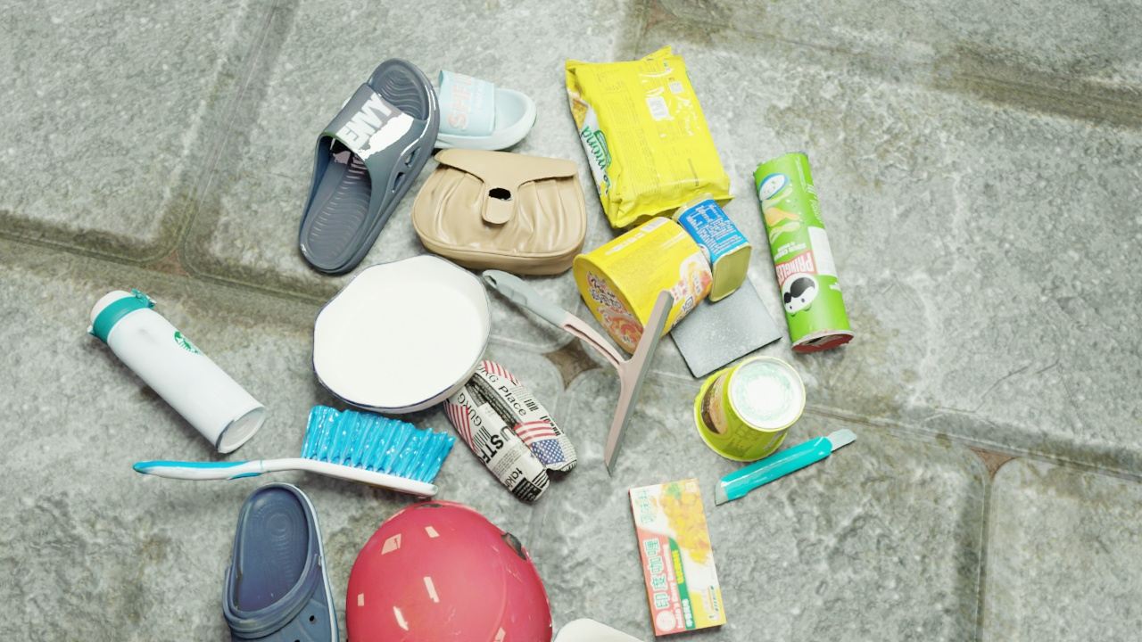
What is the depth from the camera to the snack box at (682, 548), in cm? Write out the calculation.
Opposite edges: (663, 483), (690, 630)
Physical span across the line of sight ≈ 16.3 cm
Span in the image = √((690 − 663)² + (630 − 483)²) = 149 px
Focal length ≈ 820 px
Distance = focal length × physical span ÷ span in the image = 820 × 16.3 ÷ 149 = 89.7 cm
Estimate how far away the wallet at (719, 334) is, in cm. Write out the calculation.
Opposite edges: (680, 352), (765, 306)
Physical span across the line of sight ≈ 11.6 cm
Span in the image = √((765 − 680)² + (352 − 306)²) = 97 px
Distance = focal length × physical span ÷ span in the image = 820 × 11.6 ÷ 97 = 98.1 cm
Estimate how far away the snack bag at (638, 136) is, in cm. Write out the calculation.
Opposite edges: (618, 62), (670, 215)
Physical span across the line of sight ≈ 19.9 cm
Span in the image = √((670 − 618)² + (215 − 62)²) = 162 px
Distance = focal length × physical span ÷ span in the image = 820 × 19.9 ÷ 162 = 100.7 cm
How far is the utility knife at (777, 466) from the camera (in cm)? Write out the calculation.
Opposite edges: (715, 494), (851, 431)
Physical span across the line of sight ≈ 17.1 cm
Span in the image = √((851 − 715)² + (494 − 431)²) = 150 px
Distance = focal length × physical span ÷ span in the image = 820 × 17.1 ÷ 150 = 93.5 cm
